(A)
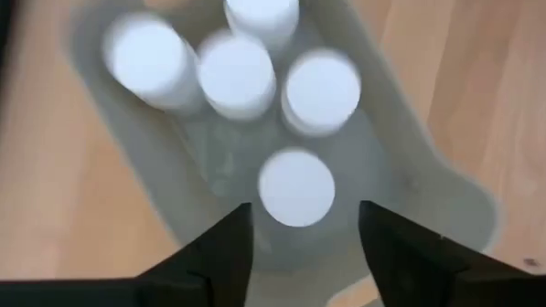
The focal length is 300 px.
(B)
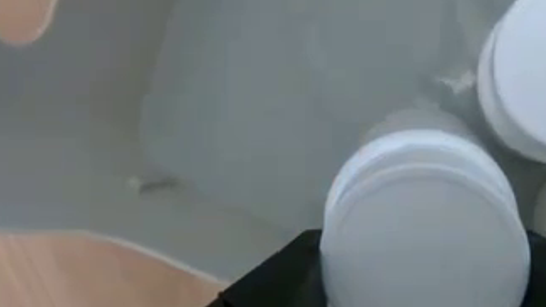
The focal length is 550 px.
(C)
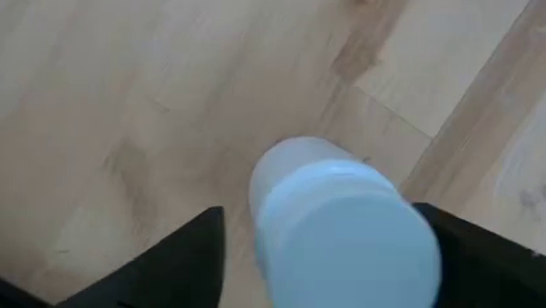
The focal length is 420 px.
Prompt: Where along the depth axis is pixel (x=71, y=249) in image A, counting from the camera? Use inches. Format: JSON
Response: {"result_in": 8.4}

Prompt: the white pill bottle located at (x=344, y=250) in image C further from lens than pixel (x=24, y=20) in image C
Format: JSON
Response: {"result": false}

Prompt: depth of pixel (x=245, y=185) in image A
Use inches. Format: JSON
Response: {"result_in": 8.4}

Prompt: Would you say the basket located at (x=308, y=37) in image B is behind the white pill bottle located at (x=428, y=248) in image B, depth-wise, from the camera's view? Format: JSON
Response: {"result": true}

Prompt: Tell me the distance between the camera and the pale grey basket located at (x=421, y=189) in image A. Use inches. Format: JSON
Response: {"result_in": 8.3}

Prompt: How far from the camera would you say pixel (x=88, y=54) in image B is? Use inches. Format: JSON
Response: {"result_in": 6.7}

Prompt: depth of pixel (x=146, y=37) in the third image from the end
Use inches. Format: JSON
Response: {"result_in": 5.3}

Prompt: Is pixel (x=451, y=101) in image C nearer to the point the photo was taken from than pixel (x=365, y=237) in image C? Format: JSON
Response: {"result": false}

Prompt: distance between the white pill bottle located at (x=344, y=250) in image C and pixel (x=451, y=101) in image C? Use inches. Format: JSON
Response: {"result_in": 3.5}

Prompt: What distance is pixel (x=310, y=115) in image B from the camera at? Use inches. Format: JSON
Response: {"result_in": 7.3}

